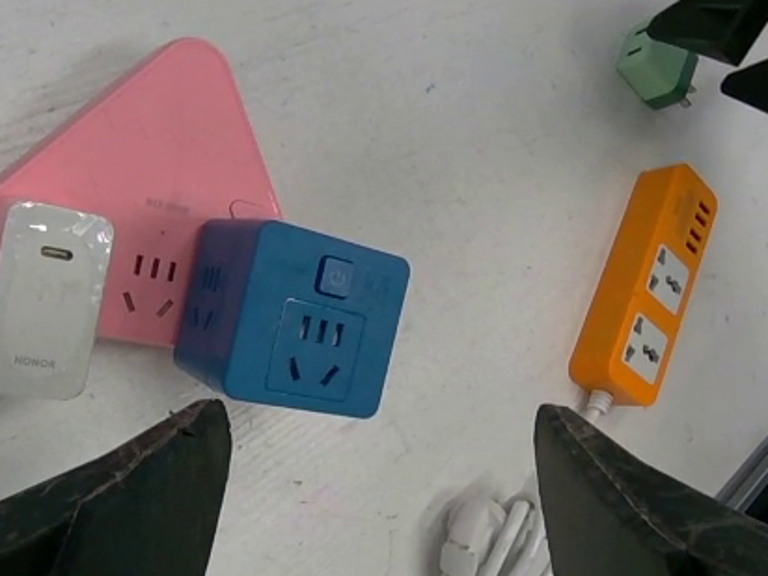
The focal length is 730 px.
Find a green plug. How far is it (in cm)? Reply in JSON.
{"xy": [657, 69], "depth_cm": 46.6}
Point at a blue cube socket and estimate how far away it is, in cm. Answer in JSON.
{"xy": [293, 308], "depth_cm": 23.8}
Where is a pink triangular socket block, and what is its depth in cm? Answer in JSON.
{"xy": [161, 159], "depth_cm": 26.8}
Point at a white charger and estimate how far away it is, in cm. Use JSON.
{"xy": [36, 342], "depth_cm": 20.6}
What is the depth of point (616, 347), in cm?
42.8
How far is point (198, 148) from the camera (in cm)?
27.5
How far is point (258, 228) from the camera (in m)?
0.231
